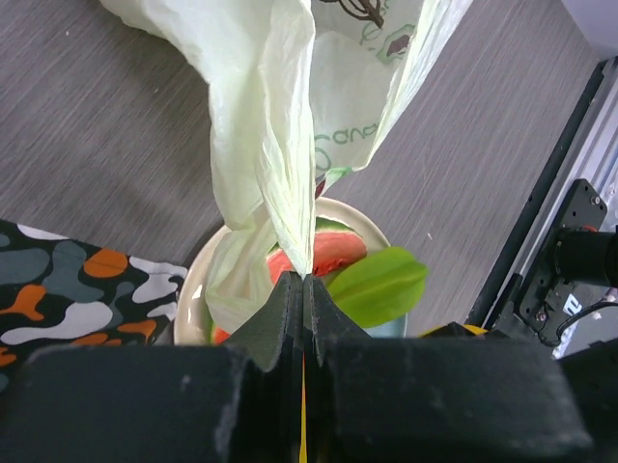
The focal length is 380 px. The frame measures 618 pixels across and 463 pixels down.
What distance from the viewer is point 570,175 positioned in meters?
0.479

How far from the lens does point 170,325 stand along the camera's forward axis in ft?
0.939

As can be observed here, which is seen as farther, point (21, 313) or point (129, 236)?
point (129, 236)

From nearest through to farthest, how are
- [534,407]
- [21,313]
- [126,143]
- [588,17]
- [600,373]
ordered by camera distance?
[534,407] → [600,373] → [21,313] → [126,143] → [588,17]

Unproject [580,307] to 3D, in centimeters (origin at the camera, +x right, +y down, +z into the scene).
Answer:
(35.8, 9.7, 49.6)

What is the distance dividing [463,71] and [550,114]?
14.8 cm

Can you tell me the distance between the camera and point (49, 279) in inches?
9.86

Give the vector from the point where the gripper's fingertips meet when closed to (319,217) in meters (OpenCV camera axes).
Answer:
(0.011, -0.032, 0.168)

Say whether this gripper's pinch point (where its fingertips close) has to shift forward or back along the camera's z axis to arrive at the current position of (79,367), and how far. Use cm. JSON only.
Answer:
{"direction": "back", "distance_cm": 11.6}

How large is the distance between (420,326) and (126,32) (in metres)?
0.362

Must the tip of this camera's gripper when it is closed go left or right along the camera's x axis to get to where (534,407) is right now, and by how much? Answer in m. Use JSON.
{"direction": "right", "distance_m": 0.022}

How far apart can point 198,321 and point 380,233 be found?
0.567 ft

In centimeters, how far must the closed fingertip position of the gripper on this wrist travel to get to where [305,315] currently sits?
5.0

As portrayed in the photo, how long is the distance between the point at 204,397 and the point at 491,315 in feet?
1.547

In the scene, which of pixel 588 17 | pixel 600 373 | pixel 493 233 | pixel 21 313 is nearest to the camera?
pixel 600 373

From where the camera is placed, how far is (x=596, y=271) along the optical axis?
0.408m

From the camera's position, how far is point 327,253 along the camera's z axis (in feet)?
1.009

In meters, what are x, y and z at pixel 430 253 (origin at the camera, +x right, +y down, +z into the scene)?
(0.123, 0.020, 0.389)

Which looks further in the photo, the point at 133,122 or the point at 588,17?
the point at 588,17

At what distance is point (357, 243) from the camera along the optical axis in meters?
0.321

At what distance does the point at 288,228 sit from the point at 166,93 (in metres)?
0.198

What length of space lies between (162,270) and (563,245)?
43.9 centimetres

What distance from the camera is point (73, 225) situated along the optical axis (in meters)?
0.259

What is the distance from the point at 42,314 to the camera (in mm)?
236

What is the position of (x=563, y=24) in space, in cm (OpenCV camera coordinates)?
(31.6, -26.1, 46.7)

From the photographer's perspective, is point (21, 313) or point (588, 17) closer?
point (21, 313)

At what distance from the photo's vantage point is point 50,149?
253 millimetres
